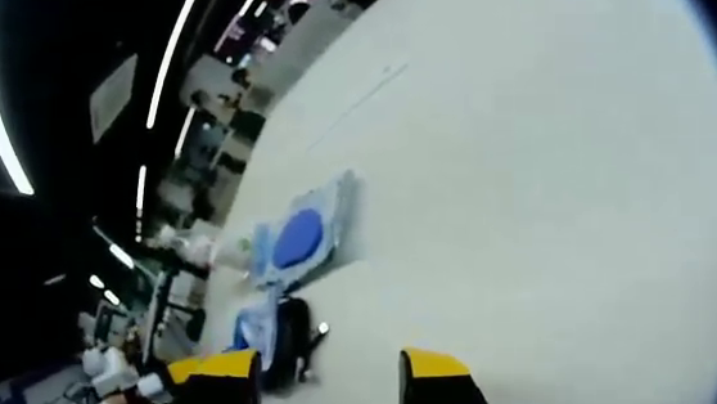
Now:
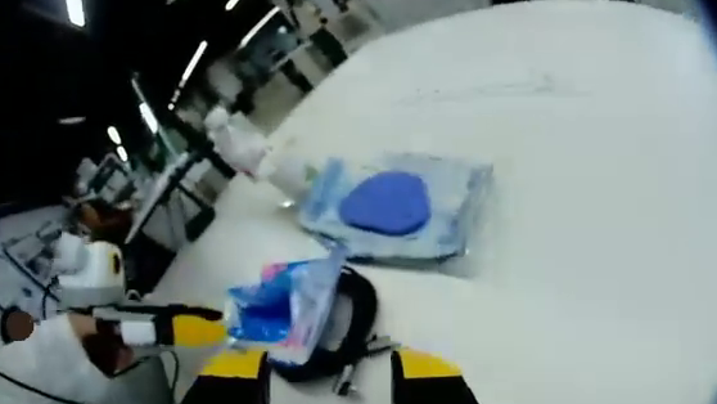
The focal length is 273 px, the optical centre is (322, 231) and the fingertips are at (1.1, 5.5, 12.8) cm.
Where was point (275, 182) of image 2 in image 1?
[223, 263]
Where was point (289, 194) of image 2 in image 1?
[240, 267]
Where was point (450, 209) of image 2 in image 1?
[329, 218]
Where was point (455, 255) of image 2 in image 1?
[334, 249]
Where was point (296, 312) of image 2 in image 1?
[253, 338]
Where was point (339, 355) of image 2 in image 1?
[291, 354]
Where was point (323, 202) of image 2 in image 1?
[263, 261]
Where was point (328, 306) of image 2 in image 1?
[271, 325]
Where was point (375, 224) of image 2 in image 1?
[294, 258]
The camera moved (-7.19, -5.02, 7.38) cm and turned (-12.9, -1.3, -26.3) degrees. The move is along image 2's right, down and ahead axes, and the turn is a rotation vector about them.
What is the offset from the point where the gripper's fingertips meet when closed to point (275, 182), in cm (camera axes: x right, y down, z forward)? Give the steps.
Same point in image 1: (223, 263)
Lens distortion: too large to triangulate
Estimated depth ≈ 32.2 cm
Right of the camera = (x - centre x) * depth / focal length = (275 - 322) * 32.2 / 273 = -5.5 cm
Down from the camera = (y - centre y) * depth / focal length = (182 - 231) * 32.2 / 273 = -5.8 cm
Offset = (right, down, depth) - fingertips = (-5.5, -5.8, 32.2) - (1.1, 5.5, 12.8) = (-6.6, -11.3, 19.4) cm
Would closing now pinch that exact spot? no
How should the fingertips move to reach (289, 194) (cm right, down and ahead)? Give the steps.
Same point in image 1: (240, 267)
Lens distortion: too large to triangulate
Estimated depth ≈ 34.1 cm
Right of the camera = (x - centre x) * depth / focal length = (289 - 322) * 34.1 / 273 = -4.1 cm
Down from the camera = (y - centre y) * depth / focal length = (194 - 231) * 34.1 / 273 = -4.6 cm
Offset = (right, down, depth) - fingertips = (-4.1, -4.6, 34.1) - (1.1, 5.5, 12.8) = (-5.2, -10.1, 21.3) cm
Would closing now pinch that exact spot? no
